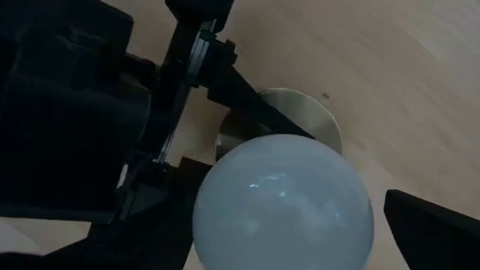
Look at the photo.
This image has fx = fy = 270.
Query: State the lateral offset of the bulb at (283, 215) with respect to the gripper tips. Reply in plain English.
Result: Roughly 0.5 centimeters left.
Query: Guess how far the bulb at (283, 215) is from the lens. Reply in plain English.
Result: About 8.3 centimeters from the camera.
